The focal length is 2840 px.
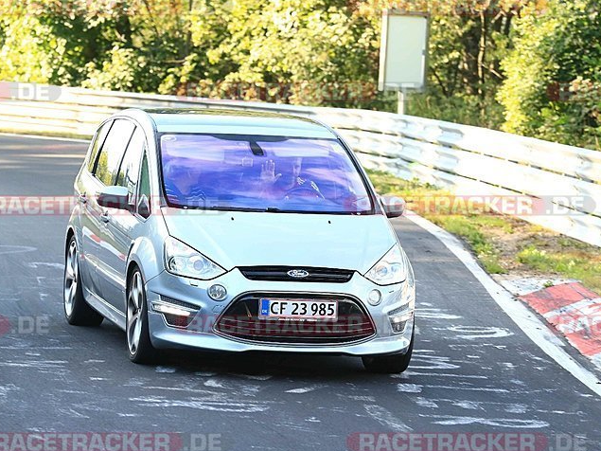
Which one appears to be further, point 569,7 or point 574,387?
point 569,7

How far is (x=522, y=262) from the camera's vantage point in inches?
1080

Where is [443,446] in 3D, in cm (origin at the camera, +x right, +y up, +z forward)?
(70, -108, 1386)

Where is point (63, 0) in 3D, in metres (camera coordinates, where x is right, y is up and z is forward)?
(-6.26, 5.94, 75.06)

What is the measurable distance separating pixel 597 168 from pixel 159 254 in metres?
13.1

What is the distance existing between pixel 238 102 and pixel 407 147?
12948mm

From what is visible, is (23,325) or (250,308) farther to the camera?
(23,325)

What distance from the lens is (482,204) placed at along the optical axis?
119 feet

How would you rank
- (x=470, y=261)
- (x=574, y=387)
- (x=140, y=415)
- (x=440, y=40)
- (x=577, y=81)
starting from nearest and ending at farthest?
(x=140, y=415) < (x=574, y=387) < (x=470, y=261) < (x=577, y=81) < (x=440, y=40)

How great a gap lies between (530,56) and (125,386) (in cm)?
3714

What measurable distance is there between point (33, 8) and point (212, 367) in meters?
58.4

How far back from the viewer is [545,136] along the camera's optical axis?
5104 centimetres

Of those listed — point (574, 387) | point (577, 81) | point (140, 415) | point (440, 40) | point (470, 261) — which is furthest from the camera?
point (440, 40)

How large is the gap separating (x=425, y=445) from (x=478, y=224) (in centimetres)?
1907

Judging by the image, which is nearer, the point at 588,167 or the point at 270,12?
the point at 588,167

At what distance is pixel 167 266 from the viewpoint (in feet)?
55.4

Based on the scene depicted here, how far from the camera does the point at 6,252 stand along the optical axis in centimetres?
2715

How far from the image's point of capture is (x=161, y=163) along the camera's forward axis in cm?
1855

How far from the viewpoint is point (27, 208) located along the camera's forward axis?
34808mm

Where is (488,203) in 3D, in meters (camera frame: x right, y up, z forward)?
(2.39, 0.28, 36.00)

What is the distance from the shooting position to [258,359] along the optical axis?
18045mm

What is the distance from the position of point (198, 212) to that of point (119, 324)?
3.80 ft

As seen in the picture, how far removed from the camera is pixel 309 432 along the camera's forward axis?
14186 mm
